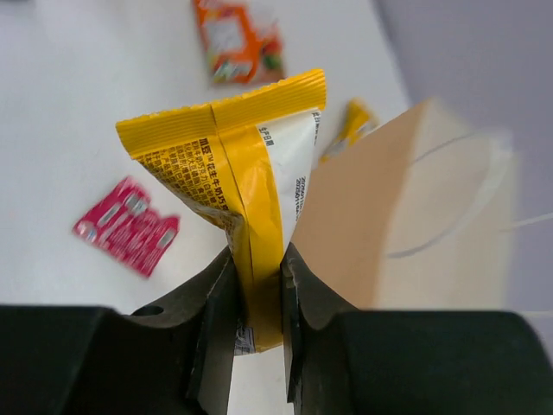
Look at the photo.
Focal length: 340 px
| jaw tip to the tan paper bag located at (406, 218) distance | 136mm |
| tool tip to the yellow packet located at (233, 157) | 58mm |
